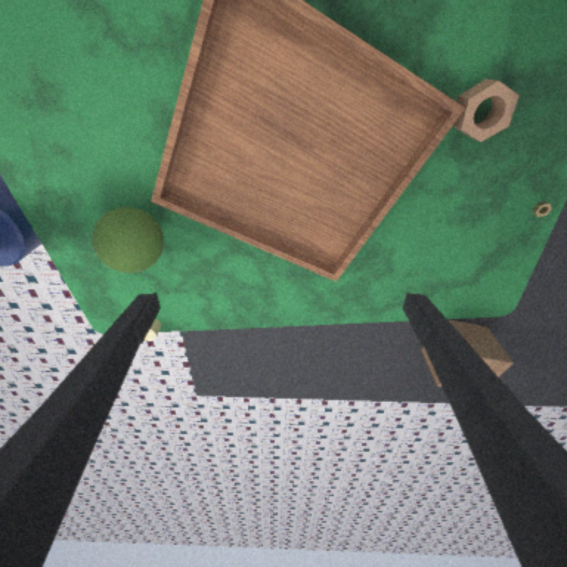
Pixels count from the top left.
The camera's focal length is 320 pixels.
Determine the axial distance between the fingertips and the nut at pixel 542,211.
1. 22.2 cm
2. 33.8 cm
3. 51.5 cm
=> 1.
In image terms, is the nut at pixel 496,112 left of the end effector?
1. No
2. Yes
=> 1.
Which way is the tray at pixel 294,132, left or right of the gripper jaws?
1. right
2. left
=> 1.
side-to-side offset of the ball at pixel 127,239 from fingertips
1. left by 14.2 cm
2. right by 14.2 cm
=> 1.
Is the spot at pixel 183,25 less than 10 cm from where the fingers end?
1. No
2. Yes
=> 1.
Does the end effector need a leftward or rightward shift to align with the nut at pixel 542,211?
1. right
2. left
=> 1.
